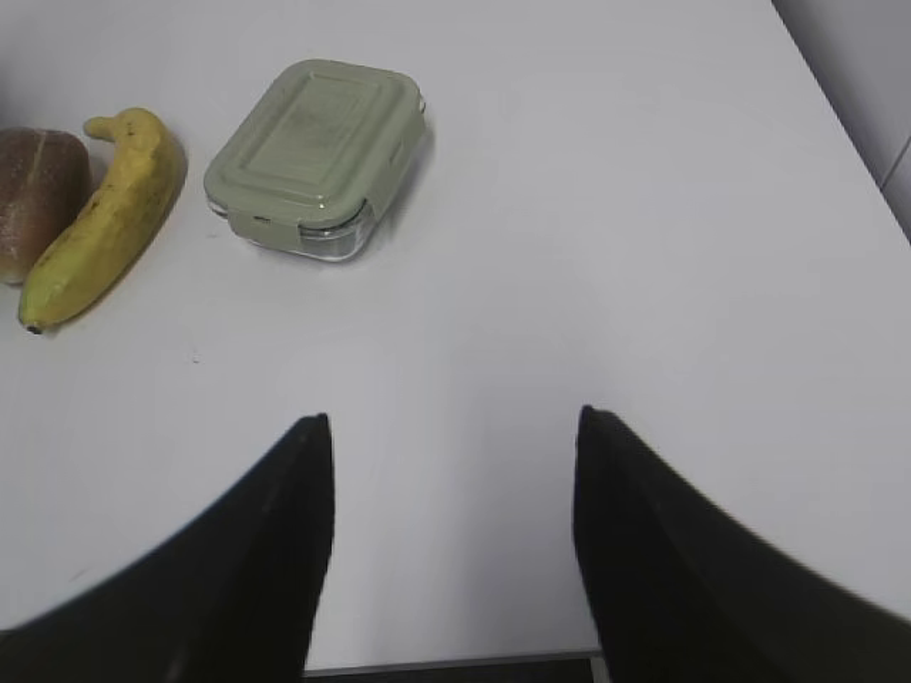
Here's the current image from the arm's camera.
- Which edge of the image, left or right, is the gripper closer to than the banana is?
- Right.
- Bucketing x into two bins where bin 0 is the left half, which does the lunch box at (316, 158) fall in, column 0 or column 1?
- Column 0.
